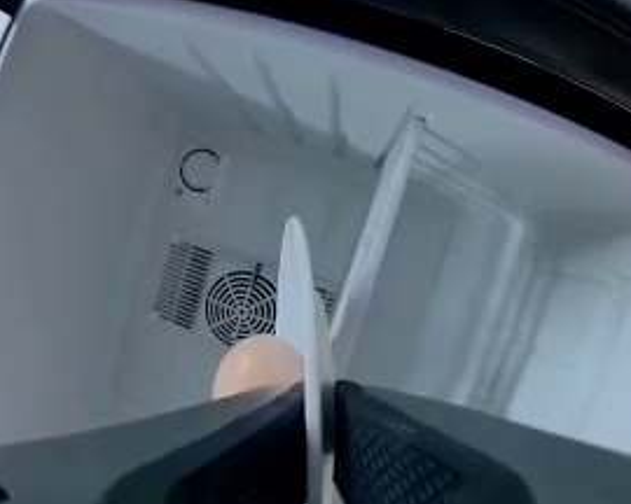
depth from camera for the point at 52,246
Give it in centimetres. 24.4cm.
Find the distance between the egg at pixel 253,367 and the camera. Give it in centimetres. 13.4cm.
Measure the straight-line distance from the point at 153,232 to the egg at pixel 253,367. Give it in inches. 11.1in.
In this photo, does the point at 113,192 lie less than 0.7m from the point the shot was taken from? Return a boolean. True
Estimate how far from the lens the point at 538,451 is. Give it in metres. 0.064m.
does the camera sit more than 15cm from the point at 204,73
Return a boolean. True
